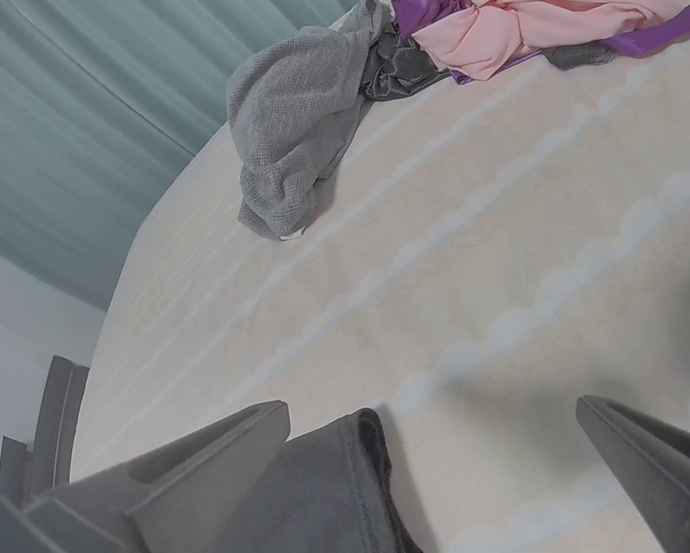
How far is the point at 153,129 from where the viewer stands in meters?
1.37

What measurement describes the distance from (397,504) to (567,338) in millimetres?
110

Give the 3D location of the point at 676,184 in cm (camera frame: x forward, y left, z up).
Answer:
(9.1, -15.1, 4.1)

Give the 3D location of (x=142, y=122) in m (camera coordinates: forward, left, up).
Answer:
(1.337, 1.003, 0.687)

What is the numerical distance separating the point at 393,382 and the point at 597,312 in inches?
4.17

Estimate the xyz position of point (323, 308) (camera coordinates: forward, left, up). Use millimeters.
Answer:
(228, 16, -22)

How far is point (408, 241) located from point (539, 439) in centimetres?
13.5

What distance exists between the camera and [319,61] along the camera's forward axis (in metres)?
0.29

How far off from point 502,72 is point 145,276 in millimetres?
844

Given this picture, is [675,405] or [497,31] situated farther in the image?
[497,31]

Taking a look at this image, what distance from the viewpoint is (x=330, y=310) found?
222mm

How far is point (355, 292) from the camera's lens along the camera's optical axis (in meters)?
0.21

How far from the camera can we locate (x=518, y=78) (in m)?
0.19

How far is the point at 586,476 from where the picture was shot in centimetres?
8.5

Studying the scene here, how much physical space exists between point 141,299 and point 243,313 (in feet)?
1.70

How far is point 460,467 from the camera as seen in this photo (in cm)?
12.1

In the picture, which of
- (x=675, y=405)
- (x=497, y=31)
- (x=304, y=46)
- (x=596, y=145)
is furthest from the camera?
(x=304, y=46)

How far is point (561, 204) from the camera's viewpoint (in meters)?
0.13

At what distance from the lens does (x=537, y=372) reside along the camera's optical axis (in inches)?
4.50

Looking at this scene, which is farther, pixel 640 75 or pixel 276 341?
pixel 276 341

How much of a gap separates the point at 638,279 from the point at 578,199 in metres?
0.05

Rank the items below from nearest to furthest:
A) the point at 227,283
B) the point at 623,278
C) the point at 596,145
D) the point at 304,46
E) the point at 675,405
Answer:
the point at 675,405
the point at 623,278
the point at 596,145
the point at 304,46
the point at 227,283

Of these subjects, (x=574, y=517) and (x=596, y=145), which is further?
(x=596, y=145)
